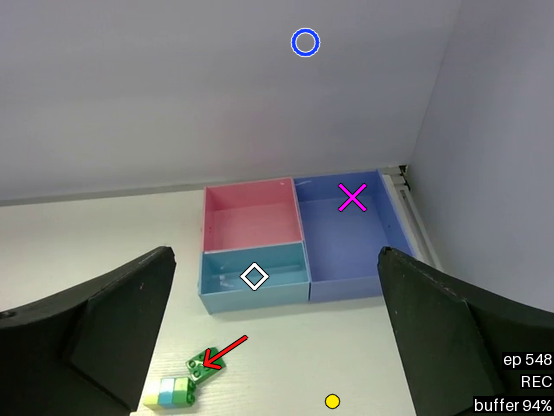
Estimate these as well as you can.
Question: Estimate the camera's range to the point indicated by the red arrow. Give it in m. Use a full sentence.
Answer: The distance from the camera to the point indicated by the red arrow is 0.486 m.

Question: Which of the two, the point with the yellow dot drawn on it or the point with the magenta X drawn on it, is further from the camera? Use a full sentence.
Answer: Of the point with the yellow dot drawn on it and the point with the magenta X drawn on it, the one farther from the camera is the point with the magenta X drawn on it.

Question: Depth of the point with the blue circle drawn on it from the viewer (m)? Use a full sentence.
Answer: Seen from the camera, the point with the blue circle drawn on it lies at a depth of 0.553 m.

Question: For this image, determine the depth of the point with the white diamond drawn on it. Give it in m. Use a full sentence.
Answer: Relative to the camera, the point with the white diamond drawn on it sits at a depth of 0.591 m.

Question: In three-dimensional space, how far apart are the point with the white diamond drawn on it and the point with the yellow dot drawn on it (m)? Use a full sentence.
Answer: The point with the white diamond drawn on it and the point with the yellow dot drawn on it sit about 0.226 m from each other.

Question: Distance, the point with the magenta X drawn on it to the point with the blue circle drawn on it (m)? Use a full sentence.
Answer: From the point with the magenta X drawn on it to the point with the blue circle drawn on it it is 0.306 m.

